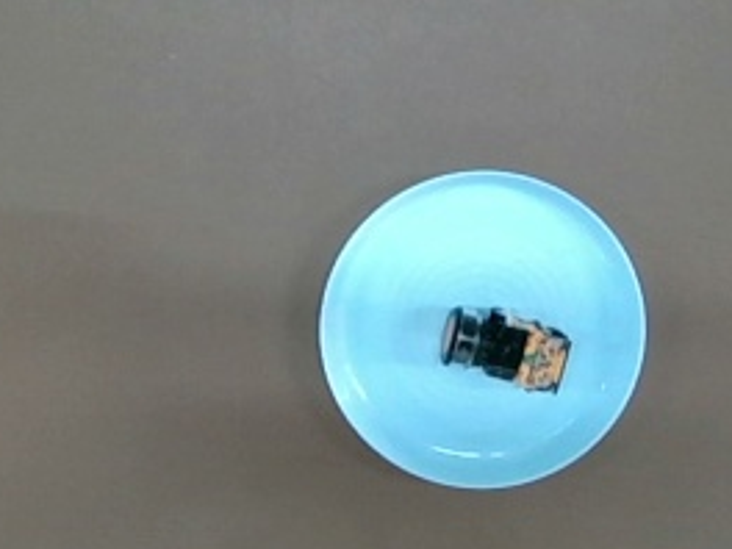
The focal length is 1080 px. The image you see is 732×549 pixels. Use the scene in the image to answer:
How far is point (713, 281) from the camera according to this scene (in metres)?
0.62

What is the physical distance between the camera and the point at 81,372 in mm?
640

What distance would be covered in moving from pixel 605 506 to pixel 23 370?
355 mm

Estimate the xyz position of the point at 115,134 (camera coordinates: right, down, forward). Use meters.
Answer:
(-0.145, -0.081, 0.616)

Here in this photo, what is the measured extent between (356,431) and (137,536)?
14.8cm

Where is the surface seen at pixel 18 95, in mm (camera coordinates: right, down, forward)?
(-201, -104, 613)

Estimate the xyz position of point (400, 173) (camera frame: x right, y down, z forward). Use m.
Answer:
(0.020, -0.059, 0.616)

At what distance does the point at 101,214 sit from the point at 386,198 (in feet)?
0.55

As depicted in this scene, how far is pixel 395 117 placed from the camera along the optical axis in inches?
24.04

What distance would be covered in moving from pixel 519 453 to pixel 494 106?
0.660 feet

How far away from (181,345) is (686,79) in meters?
0.33

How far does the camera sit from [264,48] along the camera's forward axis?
60.6cm

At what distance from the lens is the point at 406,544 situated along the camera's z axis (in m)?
0.65

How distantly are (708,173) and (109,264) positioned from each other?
1.148 ft

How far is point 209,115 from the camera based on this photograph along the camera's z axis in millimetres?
613

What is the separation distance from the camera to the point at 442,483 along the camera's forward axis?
0.62 metres

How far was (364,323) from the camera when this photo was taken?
2.048 ft

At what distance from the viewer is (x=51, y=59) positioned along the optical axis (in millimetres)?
610
